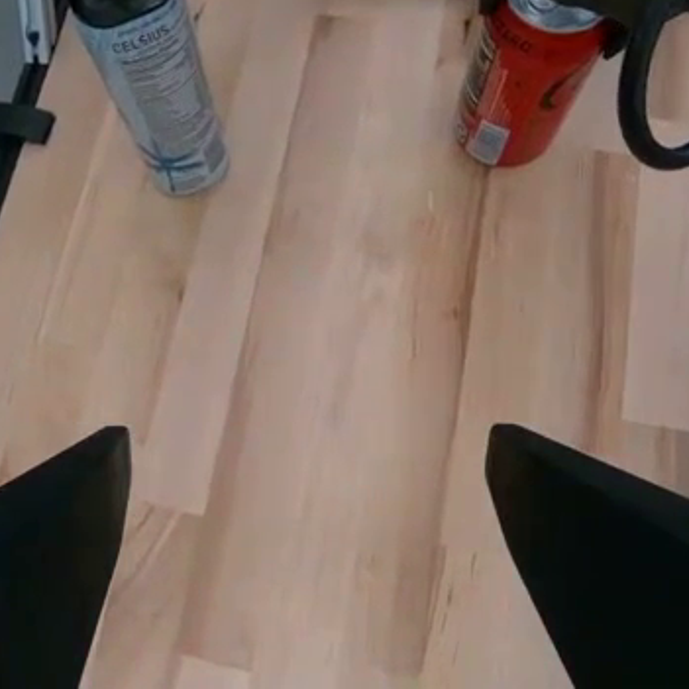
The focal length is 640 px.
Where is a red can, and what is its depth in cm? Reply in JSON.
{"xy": [542, 38], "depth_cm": 31.2}
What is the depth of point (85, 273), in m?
0.440
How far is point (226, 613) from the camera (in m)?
0.370
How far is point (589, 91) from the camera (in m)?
0.429
